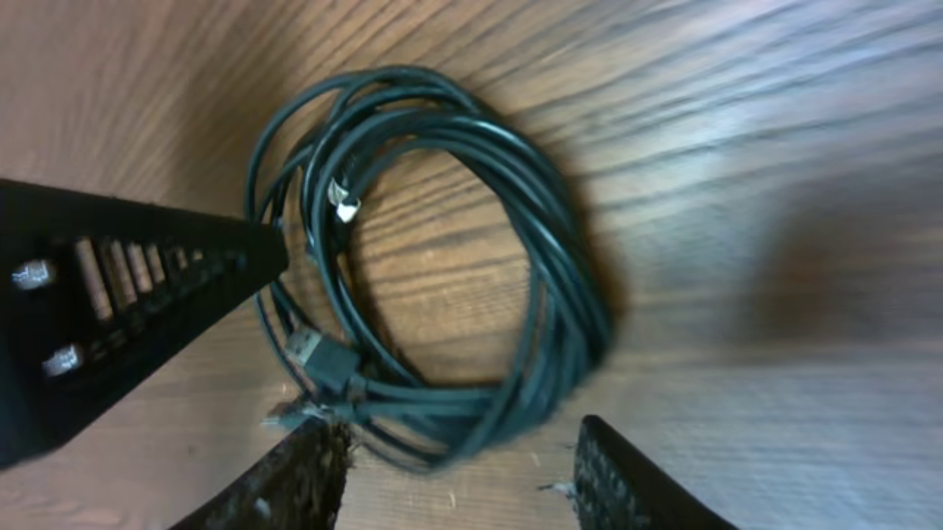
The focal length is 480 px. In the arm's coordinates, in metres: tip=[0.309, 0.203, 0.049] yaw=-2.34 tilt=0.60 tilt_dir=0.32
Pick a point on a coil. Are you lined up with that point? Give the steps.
Coil: pixel (568, 287)
Spot straight below the gripper: (553, 364)
Offset right in the image ≈ 0.003 m
Offset up in the image ≈ 0.023 m
Image right, in the arm's axes = (cos(yaw), sin(yaw)) = (cos(-2.34), sin(-2.34)) = (-0.696, -0.718)
Image up, in the arm's axes = (-sin(yaw), cos(yaw)) = (0.718, -0.696)
Move = offset right · image right + offset up · image up = 0.003 · (-0.696, -0.718) + 0.023 · (0.718, -0.696) = (0.014, -0.018) m
Target = tip + move = (0.309, 0.203) + (0.014, -0.018) = (0.323, 0.185) m
Distance to move = √(0.014² + (-0.018)²) = 0.023 m
Lined up (within 0.02 m)? 0.023 ≥ 0.02, so no
